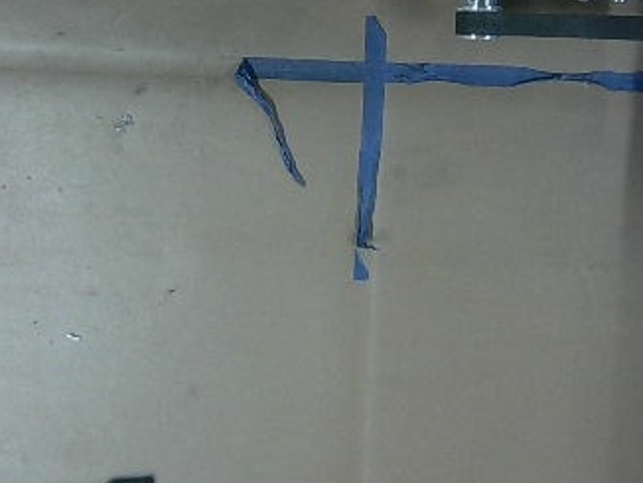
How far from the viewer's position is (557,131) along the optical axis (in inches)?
17.21

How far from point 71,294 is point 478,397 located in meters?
0.207

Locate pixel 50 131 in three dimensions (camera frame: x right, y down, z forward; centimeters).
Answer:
(-12.8, -5.3, 43.8)

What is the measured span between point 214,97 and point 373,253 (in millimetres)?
108

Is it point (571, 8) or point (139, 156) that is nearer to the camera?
point (571, 8)

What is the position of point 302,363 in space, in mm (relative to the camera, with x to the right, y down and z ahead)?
(-9, 60, 463)

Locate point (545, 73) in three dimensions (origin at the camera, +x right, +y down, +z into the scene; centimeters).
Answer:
(10.7, -8.0, 43.1)

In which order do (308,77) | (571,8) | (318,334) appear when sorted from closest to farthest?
(571,8) → (308,77) → (318,334)

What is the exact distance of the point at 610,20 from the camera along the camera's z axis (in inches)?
14.47

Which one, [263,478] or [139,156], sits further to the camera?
[263,478]

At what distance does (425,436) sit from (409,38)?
200 millimetres

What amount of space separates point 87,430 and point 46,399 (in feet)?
0.084

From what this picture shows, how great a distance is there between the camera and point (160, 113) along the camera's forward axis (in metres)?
0.436

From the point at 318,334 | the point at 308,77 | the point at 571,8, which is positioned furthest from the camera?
the point at 318,334

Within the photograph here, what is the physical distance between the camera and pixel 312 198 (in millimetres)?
445

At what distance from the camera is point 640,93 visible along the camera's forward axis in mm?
433

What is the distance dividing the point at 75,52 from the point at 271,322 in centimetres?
16.0

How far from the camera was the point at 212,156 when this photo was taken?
44.1cm

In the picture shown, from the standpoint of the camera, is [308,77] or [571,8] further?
[308,77]

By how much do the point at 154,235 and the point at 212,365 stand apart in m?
0.071

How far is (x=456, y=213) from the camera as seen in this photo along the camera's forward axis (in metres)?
0.447

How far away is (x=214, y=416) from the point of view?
0.470 m

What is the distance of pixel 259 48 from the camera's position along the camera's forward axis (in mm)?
429
